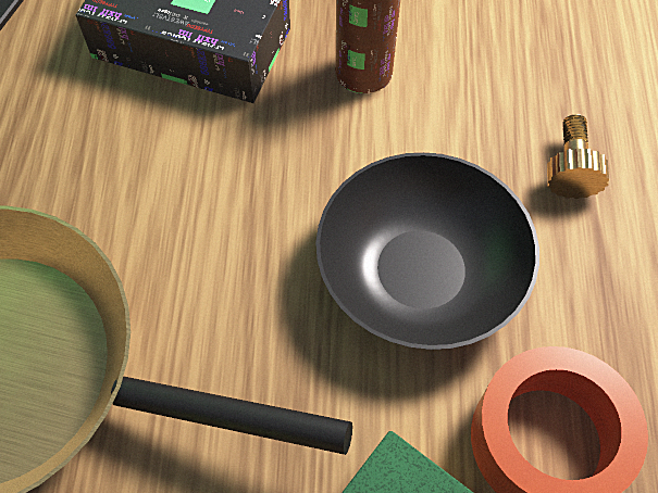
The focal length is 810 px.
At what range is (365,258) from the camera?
662mm

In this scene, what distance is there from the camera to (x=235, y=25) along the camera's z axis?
0.707m

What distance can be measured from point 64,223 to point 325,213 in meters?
0.205

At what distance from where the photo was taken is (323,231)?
63.0 cm

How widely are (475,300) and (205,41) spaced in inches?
12.50

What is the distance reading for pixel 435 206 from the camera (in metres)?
0.677

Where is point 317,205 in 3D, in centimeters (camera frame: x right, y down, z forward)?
(-1.0, -3.5, 69.1)

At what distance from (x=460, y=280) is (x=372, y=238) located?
3.11 inches

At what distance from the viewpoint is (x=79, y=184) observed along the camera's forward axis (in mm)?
700

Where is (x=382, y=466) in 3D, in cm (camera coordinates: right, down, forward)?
(3.6, 15.0, 55.4)

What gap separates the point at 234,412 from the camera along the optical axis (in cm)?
54.5

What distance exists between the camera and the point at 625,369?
625 millimetres

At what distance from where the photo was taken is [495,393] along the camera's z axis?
1.857 feet

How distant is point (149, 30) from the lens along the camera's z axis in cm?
70.4

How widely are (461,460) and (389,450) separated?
2.58 inches

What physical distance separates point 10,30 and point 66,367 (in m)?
0.362

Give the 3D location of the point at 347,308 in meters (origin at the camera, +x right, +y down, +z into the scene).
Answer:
(0.014, 0.046, 0.599)
